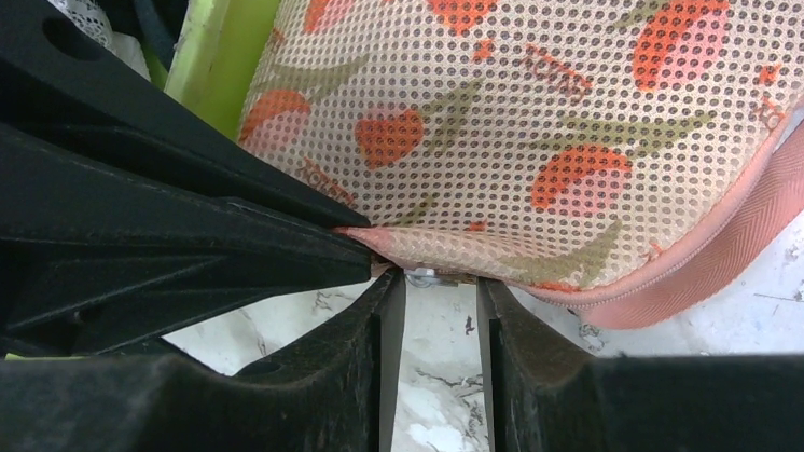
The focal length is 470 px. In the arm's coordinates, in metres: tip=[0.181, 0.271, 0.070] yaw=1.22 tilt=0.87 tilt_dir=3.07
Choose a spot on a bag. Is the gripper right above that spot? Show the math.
Bag: at (535, 106)
Spot straight below the gripper: (439, 277)
Error right in the image: about 0.031 m
Error up in the image: about 0.051 m
Image right, in the arm's axes = (cos(yaw), sin(yaw)) = (cos(1.22), sin(1.22)) = (0.344, 0.939)
Image up, in the arm's axes = (-sin(yaw), cos(yaw)) = (-0.939, 0.344)
Move = error right * image right + error up * image up = 0.031 * (0.344, 0.939) + 0.051 * (-0.939, 0.344) = (-0.037, 0.047) m
New position = tip + move = (0.181, 0.271) + (-0.037, 0.047) = (0.144, 0.318) m
Distance to move = sqrt((-0.037)^2 + 0.047^2) = 0.060 m
Lined up (within 0.02 m)? 0.060 >= 0.02, so no
